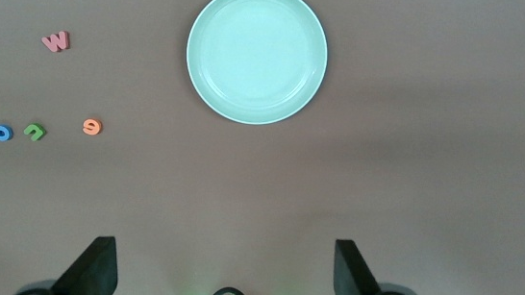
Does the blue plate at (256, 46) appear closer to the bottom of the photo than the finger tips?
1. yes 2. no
2.

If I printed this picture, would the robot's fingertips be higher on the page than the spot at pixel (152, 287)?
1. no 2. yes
2.

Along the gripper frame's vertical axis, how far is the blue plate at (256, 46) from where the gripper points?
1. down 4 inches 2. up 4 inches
2.

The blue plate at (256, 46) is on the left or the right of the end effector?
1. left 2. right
2.

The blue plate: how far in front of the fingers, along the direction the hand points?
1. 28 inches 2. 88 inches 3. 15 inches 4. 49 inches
3.

